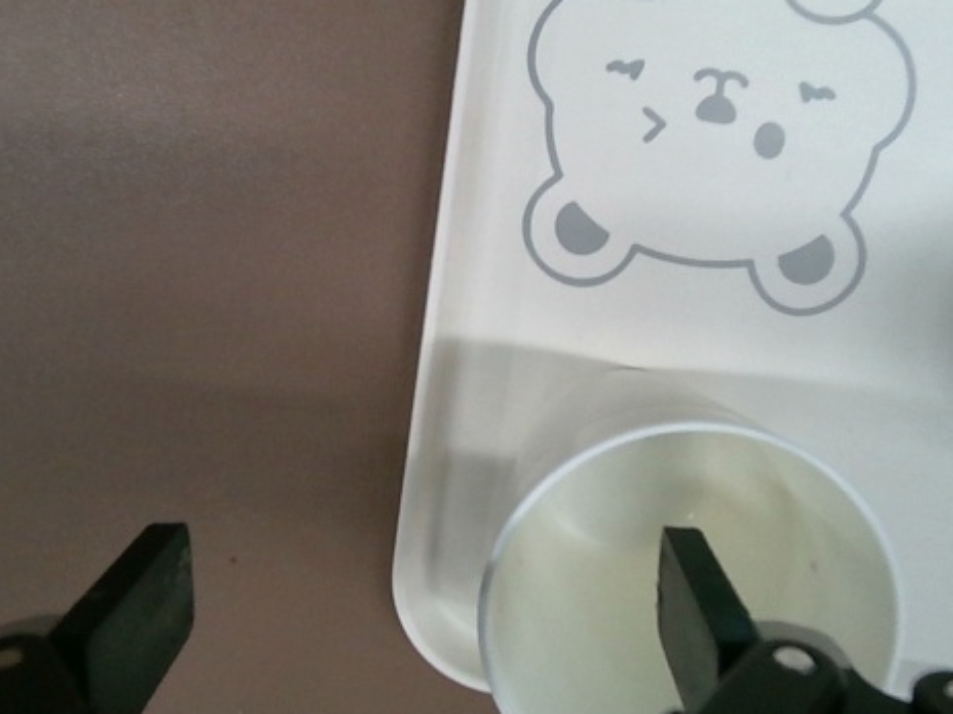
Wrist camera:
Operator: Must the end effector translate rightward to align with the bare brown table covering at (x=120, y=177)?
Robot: nope
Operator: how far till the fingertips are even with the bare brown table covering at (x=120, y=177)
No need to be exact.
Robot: 7 centimetres
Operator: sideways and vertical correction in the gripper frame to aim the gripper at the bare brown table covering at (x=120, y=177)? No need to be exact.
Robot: left by 9 centimetres, then up by 8 centimetres
